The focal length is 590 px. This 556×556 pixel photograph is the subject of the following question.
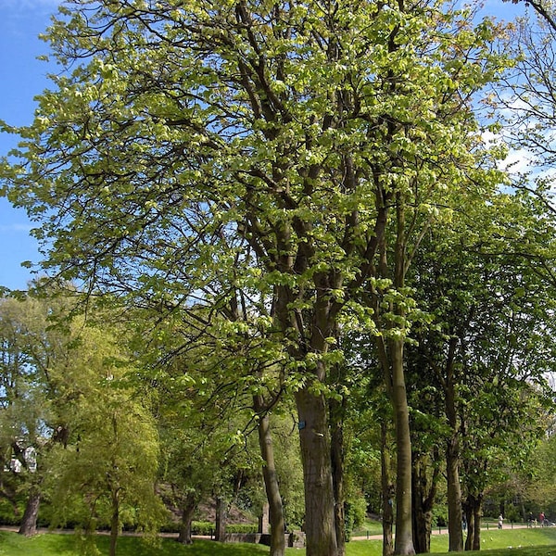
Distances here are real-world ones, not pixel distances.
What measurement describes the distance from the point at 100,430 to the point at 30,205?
394 inches

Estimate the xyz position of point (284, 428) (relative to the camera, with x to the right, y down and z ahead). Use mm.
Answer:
(326, 7066, 27688)

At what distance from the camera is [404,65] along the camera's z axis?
880cm

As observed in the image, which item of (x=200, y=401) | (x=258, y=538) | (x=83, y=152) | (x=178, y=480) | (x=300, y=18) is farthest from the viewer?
(x=258, y=538)

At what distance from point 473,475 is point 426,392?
3.14 meters

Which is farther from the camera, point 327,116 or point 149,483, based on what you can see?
point 149,483

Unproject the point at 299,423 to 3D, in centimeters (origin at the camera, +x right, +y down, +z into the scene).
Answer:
(38, 252, 1018)

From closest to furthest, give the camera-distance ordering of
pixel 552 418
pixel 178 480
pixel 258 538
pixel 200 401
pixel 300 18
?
pixel 300 18, pixel 200 401, pixel 552 418, pixel 178 480, pixel 258 538

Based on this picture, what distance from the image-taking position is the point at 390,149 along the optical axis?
346 inches

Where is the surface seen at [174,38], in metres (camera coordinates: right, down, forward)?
(-1.86, -4.30, 10.60)

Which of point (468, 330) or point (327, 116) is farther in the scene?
point (468, 330)

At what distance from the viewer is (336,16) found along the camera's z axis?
941 centimetres

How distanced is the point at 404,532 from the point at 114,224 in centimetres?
795

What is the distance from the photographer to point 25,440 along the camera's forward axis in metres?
26.5

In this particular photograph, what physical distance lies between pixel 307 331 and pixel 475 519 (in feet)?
48.3

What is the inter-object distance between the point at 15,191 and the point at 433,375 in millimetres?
12178

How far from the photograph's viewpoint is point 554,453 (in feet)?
77.4

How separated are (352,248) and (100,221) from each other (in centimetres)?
484

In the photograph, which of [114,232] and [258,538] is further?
[258,538]

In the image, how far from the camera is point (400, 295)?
363 inches

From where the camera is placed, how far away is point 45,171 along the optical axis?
30.2 feet

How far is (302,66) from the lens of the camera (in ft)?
28.8

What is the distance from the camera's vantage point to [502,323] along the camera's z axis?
16.2 meters
